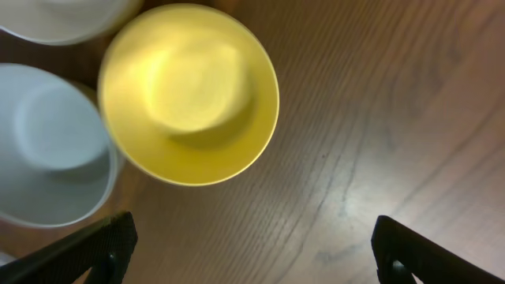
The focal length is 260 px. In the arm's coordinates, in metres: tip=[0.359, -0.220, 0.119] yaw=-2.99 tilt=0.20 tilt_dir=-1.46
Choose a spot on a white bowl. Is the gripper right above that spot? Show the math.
White bowl: at (60, 158)
Spot straight below the gripper: (249, 162)
Gap right in the image ≈ -0.168 m
Gap up in the image ≈ -0.011 m
Image right, in the arm's axes = (cos(yaw), sin(yaw)) = (cos(-2.99), sin(-2.99)) = (-0.989, -0.151)
Image up, in the arm's axes = (-sin(yaw), cos(yaw)) = (0.151, -0.989)
Move = gap right · image right + gap up · image up = -0.168 · (-0.989, -0.151) + (-0.011) · (0.151, -0.989) = (0.164, 0.036) m
New position = tip + move = (0.359, -0.220) + (0.164, 0.036) = (0.523, -0.184) m
Distance to move = √(0.164² + 0.036²) = 0.168 m
Lined up (within 0.02 m)? 0.168 ≥ 0.02, so no
